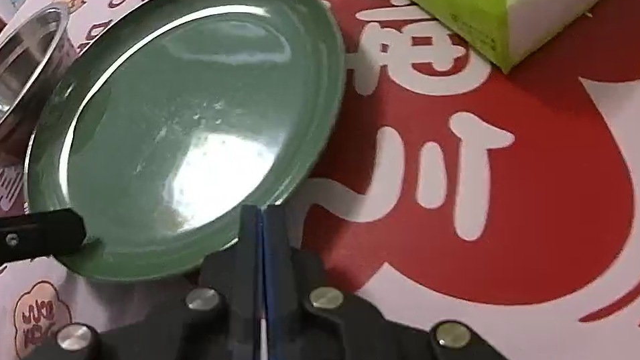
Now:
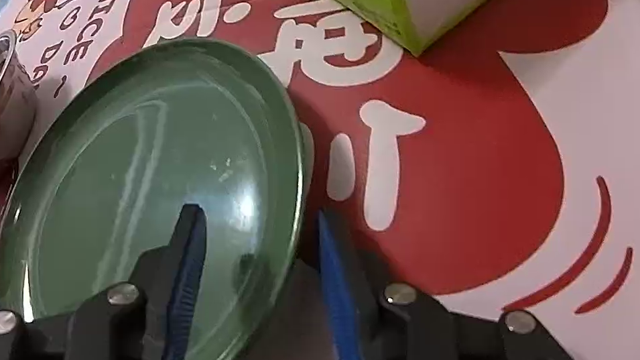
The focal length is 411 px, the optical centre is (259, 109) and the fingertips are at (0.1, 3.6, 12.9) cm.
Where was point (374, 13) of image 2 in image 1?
[471, 26]
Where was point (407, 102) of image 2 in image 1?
[495, 117]
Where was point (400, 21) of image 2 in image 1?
[499, 37]
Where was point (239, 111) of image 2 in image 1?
[335, 105]
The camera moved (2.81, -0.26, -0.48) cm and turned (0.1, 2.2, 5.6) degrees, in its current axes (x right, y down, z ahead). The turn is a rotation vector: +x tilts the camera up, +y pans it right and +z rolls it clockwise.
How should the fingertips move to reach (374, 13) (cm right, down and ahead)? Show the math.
Match in image 1: (471, 26)
Lens distortion: too large to triangulate
Depth by eye ≈ 14.4 cm
Right of the camera ≈ 4.2 cm
Down from the camera ≈ -3.5 cm
Offset = (right, down, depth) − fingertips = (4.2, -3.5, 14.4) − (0.1, 3.6, 12.9) = (4.1, -7.1, 1.5) cm
Would the fingertips close on that exact spot? no
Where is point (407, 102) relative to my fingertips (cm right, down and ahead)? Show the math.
Match in image 1: (495, 117)
Lens distortion: too large to triangulate
Depth by eye ≈ 13.9 cm
Right of the camera ≈ 5.2 cm
Down from the camera ≈ -0.2 cm
Offset = (right, down, depth) − fingertips = (5.2, -0.2, 13.9) − (0.1, 3.6, 12.9) = (5.1, -3.8, 1.0) cm
Would the fingertips close on that exact spot? no
